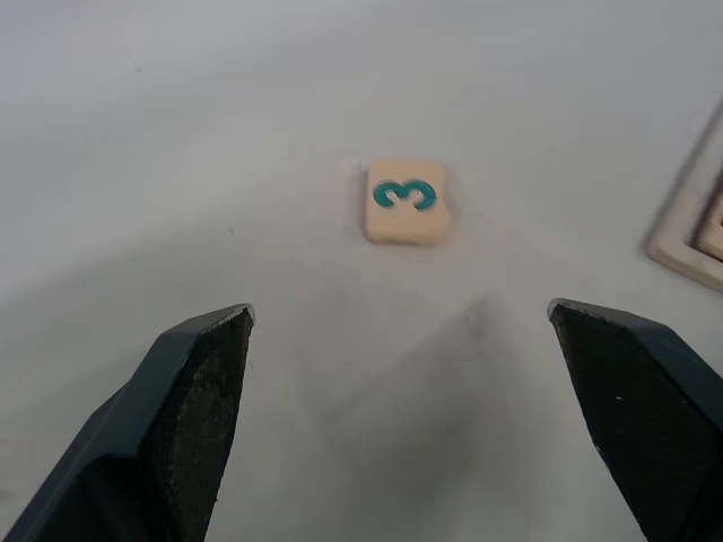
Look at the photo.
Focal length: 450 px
Distance of the surface at (437, 314) from the lens?
Answer: The depth is 126 mm.
The surface at (199, 409) or the surface at (658, 191): which one is nearer the camera?
Answer: Looks like the surface at (199, 409).
Taking depth into account, what's the distance between the surface at (369, 287) and the surface at (437, 314)?
Answer: Around 21 mm, point to point.
What's the 3D distance the surface at (414, 294) to the surface at (398, 188)?
Answer: Roughly 40 mm in a straight line.
From this vantage point, how far off is the surface at (369, 287)?
Answer: It's about 131 mm away.
the surface at (398, 188) further than 90 mm from cam
Yes or no?
Answer: yes
What is the depth value of the surface at (668, 238)?
Answer: Maybe 142 mm.
Guess how far the surface at (414, 294) is from the lens.
Answer: I'd say 130 mm.
